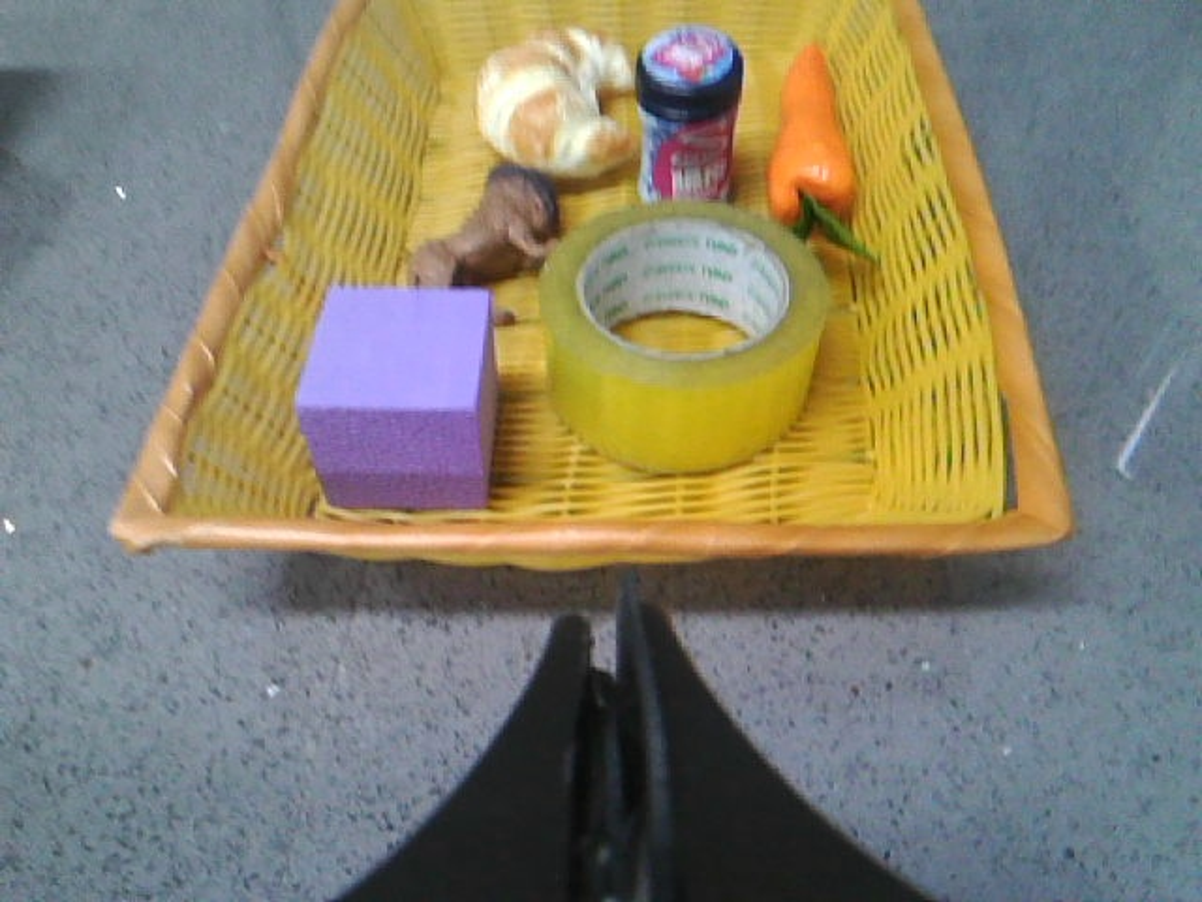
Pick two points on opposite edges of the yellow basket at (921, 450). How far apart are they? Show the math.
Actual size ~ 29.5 cm
Edge pixels: (213, 284), (1013, 284)
Size in pixels = 1013 - 213 = 800 px
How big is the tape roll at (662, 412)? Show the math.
Actual size ~ 9.9 cm
Edge pixels: (547, 336), (819, 336)
Size in pixels = 819 - 547 = 272 px
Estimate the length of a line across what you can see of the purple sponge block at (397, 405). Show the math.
Actual size ~ 7.9 cm
Edge pixels: (397, 288), (397, 506)
Size in pixels = 506 - 288 = 218 px
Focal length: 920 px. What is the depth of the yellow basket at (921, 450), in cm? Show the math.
Distance from the camera = focal length * actual size / size in pixels = 920 * 29.5 / 800 = 33.9 cm
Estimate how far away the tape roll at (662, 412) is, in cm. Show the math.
Distance from the camera = focal length * actual size / size in pixels = 920 * 9.9 / 272 = 33.5 cm
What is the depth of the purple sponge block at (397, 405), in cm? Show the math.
Distance from the camera = focal length * actual size / size in pixels = 920 * 7.9 / 218 = 33.3 cm
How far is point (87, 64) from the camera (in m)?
0.598
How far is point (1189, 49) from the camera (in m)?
0.554
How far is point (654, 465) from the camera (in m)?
0.351
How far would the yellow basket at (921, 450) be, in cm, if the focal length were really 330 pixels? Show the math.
Distance from the camera = focal length * actual size / size in pixels = 330 * 29.5 / 800 = 12.2 cm
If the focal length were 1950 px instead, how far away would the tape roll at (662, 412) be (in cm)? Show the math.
Distance from the camera = focal length * actual size / size in pixels = 1950 * 9.9 / 272 = 71.0 cm
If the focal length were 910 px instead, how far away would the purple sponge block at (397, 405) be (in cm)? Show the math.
Distance from the camera = focal length * actual size / size in pixels = 910 * 7.9 / 218 = 33.0 cm
